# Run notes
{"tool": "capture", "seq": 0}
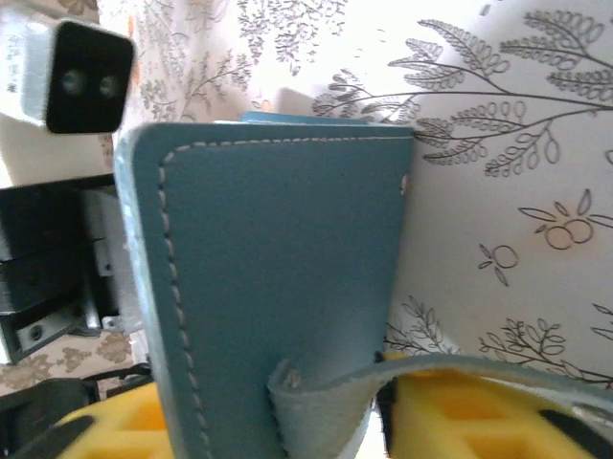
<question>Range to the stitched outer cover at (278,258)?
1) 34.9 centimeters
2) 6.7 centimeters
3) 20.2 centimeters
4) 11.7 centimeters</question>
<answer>2</answer>
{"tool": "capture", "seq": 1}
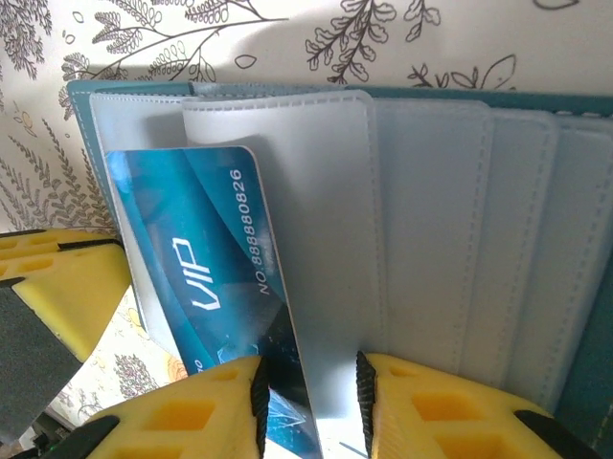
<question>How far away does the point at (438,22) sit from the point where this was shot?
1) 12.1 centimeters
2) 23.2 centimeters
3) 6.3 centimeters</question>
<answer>3</answer>
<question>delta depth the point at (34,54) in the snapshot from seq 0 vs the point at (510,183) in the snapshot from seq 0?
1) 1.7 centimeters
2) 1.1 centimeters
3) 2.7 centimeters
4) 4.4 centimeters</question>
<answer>4</answer>
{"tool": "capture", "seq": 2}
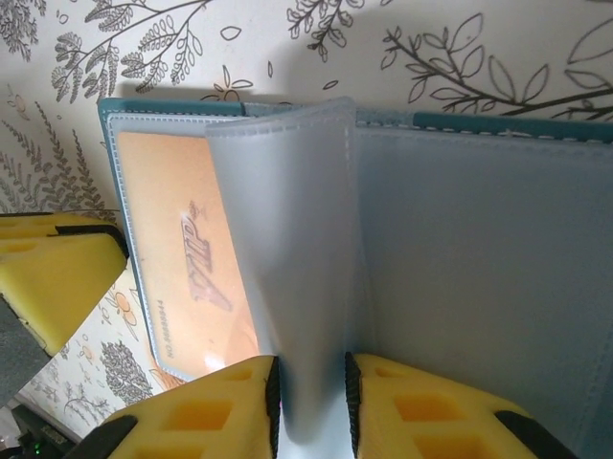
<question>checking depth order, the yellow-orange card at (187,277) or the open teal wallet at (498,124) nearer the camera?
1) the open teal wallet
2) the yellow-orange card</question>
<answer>1</answer>
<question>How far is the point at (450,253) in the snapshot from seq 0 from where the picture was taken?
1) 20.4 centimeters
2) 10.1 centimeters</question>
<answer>2</answer>
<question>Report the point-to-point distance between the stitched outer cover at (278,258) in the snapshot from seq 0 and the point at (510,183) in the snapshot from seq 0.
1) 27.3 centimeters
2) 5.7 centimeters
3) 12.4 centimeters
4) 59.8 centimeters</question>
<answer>2</answer>
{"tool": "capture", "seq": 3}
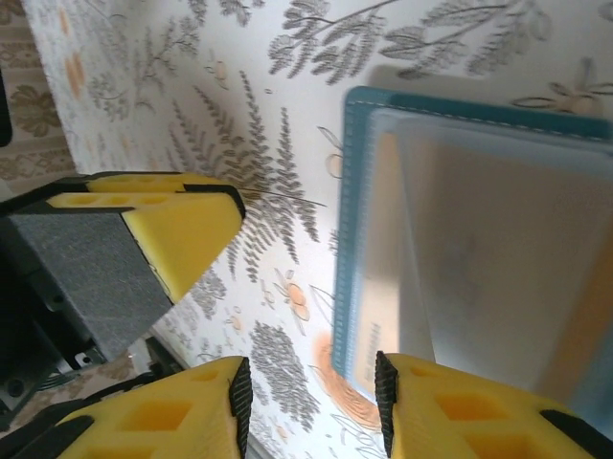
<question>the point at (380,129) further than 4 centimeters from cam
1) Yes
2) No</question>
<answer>1</answer>
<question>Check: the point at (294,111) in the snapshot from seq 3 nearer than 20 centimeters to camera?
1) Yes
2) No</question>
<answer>1</answer>
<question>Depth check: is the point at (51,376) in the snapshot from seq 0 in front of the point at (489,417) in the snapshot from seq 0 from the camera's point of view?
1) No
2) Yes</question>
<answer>1</answer>
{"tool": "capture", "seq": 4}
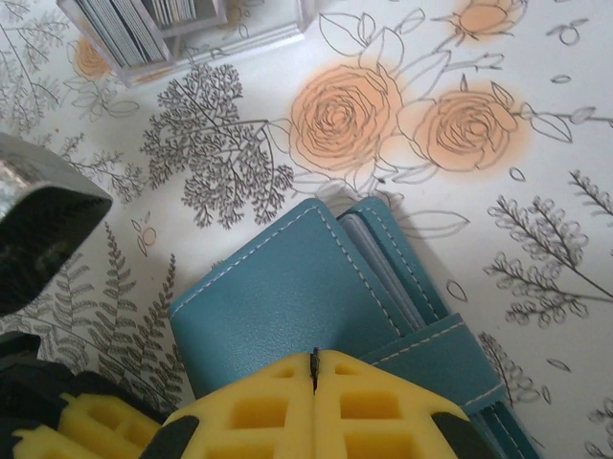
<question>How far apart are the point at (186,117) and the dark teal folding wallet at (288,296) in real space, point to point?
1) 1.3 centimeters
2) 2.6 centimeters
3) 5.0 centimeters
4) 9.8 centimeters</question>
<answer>4</answer>
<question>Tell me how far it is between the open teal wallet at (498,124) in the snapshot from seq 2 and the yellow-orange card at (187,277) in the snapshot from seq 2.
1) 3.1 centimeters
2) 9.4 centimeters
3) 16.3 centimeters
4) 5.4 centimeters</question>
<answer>2</answer>
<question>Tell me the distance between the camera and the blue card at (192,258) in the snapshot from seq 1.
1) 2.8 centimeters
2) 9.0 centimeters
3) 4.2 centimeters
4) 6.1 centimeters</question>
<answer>2</answer>
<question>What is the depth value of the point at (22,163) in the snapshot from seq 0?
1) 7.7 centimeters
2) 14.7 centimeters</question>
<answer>2</answer>
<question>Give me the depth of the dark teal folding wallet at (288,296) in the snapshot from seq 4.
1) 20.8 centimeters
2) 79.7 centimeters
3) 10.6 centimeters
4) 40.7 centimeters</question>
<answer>3</answer>
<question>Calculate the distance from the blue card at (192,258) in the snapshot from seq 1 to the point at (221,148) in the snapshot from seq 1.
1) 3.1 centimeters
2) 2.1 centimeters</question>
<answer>1</answer>
